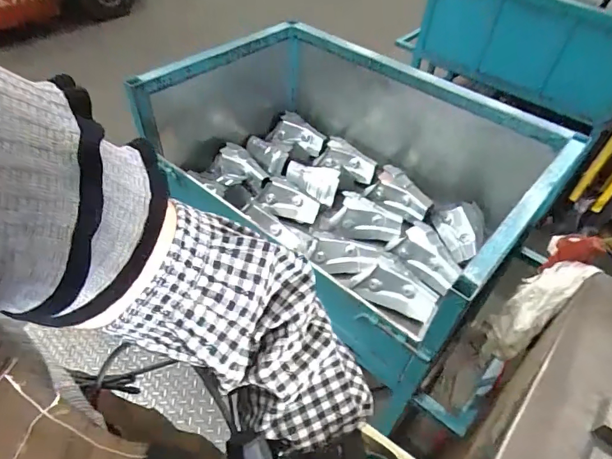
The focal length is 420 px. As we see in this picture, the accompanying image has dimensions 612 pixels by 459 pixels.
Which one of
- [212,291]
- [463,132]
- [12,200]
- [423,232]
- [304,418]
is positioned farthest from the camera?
[463,132]

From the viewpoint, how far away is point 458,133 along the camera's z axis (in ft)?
4.413

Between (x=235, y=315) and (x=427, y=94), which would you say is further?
(x=427, y=94)

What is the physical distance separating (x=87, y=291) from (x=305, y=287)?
13.5cm

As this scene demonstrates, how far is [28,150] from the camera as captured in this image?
16.0 centimetres

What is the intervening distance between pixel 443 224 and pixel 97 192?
4.002ft

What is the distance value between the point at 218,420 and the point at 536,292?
557 mm

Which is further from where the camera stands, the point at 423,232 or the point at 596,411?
the point at 423,232

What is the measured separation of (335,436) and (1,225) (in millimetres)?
239

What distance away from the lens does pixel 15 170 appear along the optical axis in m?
0.155

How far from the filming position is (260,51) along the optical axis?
1.301m

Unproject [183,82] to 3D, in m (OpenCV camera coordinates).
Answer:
(-0.337, -0.406, 1.151)

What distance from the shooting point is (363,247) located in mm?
1205

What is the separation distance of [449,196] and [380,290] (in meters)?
0.672

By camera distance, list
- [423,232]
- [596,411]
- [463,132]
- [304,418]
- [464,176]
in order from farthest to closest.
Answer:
[464,176] > [463,132] > [423,232] > [596,411] > [304,418]

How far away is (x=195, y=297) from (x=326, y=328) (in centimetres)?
10.9

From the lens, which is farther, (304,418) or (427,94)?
(427,94)

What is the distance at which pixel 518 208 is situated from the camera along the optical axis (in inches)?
32.38

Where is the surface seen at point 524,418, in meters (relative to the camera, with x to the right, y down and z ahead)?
(0.266, 0.231, 0.503)

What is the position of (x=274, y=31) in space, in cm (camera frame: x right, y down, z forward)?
(-10.2, -64.1, 135.4)

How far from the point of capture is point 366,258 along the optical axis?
117.3 centimetres

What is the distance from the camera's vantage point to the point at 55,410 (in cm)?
18.9

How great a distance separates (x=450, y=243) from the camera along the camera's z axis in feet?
4.142
